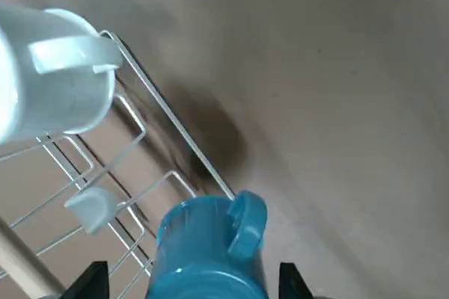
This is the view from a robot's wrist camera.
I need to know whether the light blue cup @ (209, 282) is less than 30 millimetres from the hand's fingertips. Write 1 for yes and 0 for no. 1
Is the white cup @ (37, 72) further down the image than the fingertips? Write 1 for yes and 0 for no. 0
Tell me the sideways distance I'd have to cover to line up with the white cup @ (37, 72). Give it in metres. 0.068 metres to the left
